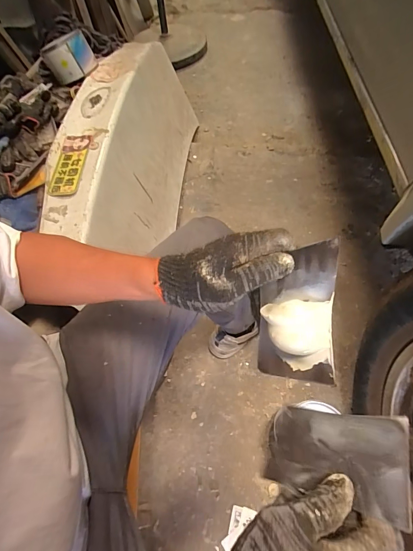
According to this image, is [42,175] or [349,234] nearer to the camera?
[42,175]

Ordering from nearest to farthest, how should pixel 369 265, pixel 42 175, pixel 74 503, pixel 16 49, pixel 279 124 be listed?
1. pixel 74 503
2. pixel 42 175
3. pixel 16 49
4. pixel 369 265
5. pixel 279 124

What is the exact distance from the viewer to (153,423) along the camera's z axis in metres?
0.795

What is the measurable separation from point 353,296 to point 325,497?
856 mm

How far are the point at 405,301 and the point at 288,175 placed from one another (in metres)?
0.744

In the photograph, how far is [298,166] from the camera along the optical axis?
1222 mm

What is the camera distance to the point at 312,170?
47.59 inches

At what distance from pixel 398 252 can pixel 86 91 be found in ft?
3.406

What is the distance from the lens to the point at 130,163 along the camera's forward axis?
30.48 inches

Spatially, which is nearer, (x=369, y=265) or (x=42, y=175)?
(x=42, y=175)

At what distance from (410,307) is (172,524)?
0.681 meters

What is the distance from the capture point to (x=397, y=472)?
0.756ft

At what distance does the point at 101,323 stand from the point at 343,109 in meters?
1.370

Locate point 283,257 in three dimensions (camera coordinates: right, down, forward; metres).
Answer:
(0.069, -0.016, 0.291)

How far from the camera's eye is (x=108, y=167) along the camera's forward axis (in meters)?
0.699

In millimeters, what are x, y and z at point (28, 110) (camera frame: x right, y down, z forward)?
(-388, -359, 712)

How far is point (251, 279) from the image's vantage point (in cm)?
28.4

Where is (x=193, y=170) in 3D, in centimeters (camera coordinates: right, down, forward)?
(-4.6, -37.7, 116.9)

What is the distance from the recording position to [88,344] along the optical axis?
1.499 feet

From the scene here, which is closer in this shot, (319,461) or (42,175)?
(319,461)

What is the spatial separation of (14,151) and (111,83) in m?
0.279

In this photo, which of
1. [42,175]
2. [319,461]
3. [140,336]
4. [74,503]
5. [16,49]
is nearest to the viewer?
[319,461]

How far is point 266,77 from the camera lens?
4.642 ft
